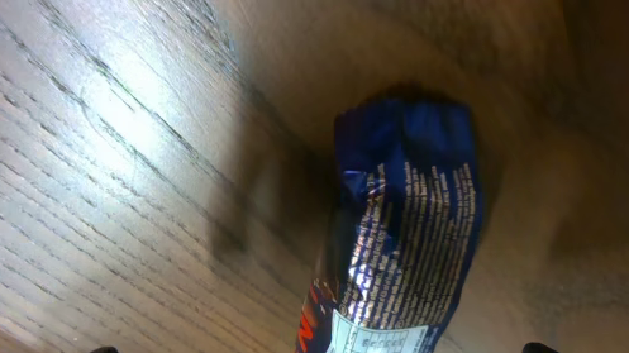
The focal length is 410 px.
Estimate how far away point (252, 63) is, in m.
0.09
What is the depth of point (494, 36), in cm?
8.8
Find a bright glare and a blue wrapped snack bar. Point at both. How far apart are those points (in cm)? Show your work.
Bright glare: pixel (132, 63), depth: about 9.3 cm
Blue wrapped snack bar: pixel (403, 253), depth: about 8.6 cm
Offset across the image: about 7.4 cm
Depth offset = 9.3 - 8.6 = 0.7 cm
Total distance = sqrt(offset across the image^2 + depth offset^2) = sqrt(7.4^2 + 0.7^2) = 7.4 cm
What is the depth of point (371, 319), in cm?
9.4
